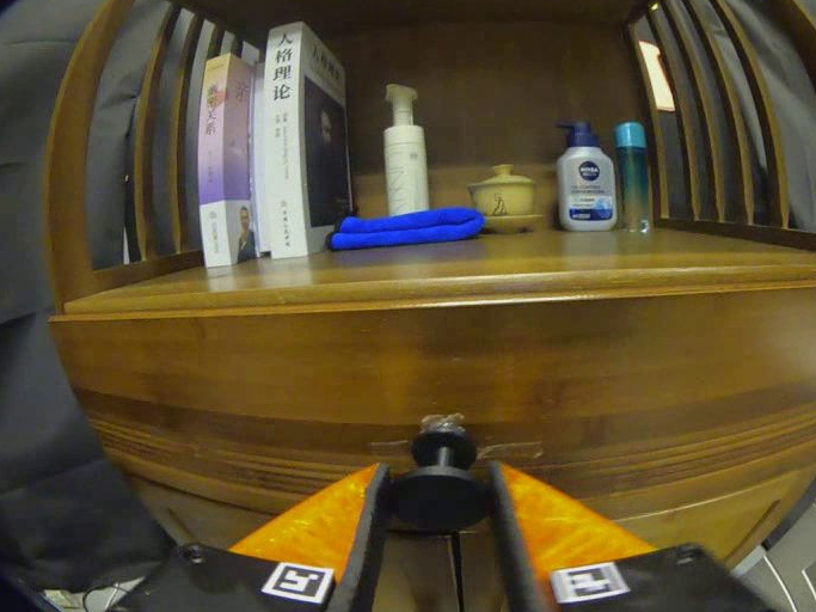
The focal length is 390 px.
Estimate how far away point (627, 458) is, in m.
0.160
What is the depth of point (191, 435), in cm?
17.5
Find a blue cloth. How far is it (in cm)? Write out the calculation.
Pixel: (440, 225)
Edges: (334, 234), (482, 221)
Size in pixels = sqrt((482 - 334)^2 + (234 - 221)^2) = 149 px
True size ≈ 13.0 cm
Depth = focal length * true size / size in pixels = 390 * 13.0 / 149 = 34.0 cm
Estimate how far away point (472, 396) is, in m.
0.157
